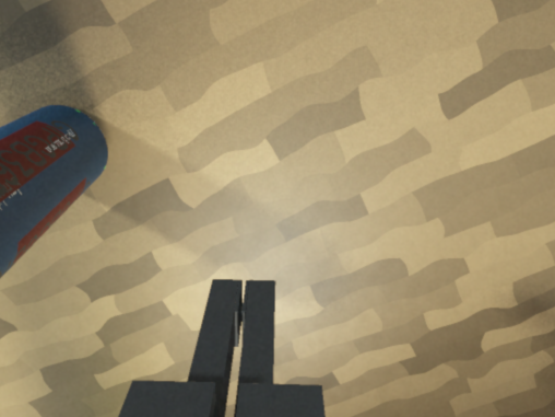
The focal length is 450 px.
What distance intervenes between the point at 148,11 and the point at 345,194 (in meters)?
0.164

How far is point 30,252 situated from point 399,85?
274 mm

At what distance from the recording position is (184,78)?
0.266m

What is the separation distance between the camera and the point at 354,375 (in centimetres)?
37.0

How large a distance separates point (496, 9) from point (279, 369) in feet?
0.970

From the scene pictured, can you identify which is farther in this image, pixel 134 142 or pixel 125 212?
pixel 125 212

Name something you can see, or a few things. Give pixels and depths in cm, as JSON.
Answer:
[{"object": "can", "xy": [42, 174], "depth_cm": 20.4}]

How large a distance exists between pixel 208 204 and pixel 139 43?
0.108 metres

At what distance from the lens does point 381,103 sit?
274mm

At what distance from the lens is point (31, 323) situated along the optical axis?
0.343 meters

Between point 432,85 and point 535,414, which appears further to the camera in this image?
point 535,414

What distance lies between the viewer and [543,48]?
26.2cm

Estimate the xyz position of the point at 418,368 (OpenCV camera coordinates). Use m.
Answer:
(0.116, 0.131, 0.367)

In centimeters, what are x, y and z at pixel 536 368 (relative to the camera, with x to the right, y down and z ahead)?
(21.4, 13.2, 36.8)

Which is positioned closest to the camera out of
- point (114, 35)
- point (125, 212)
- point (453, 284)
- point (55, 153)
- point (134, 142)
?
point (55, 153)

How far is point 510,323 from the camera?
34.8cm

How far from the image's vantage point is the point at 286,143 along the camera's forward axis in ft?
0.932

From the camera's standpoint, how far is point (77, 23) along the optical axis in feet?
0.829
